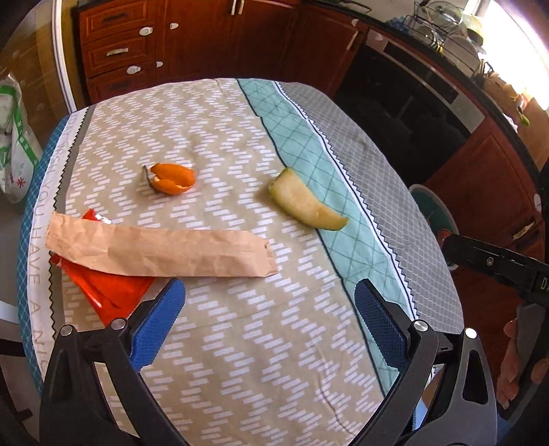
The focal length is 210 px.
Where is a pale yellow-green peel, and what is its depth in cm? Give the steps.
Pixel: (305, 202)
Endpoints: (274, 178), (334, 231)
Span in the image = √((334 - 274)² + (231 - 178)²) = 80 px
Physical span ≈ 8.5 cm
Depth = focal length · physical span / span in the image = 210 · 8.5 / 80 = 22.3 cm
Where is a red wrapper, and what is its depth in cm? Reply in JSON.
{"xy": [106, 292], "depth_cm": 11.4}
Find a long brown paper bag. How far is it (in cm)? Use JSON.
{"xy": [158, 250], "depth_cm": 13.8}
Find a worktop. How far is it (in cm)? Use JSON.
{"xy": [240, 343], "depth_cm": 15.2}
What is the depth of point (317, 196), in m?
0.247
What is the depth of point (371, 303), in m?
0.090
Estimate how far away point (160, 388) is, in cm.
11.4
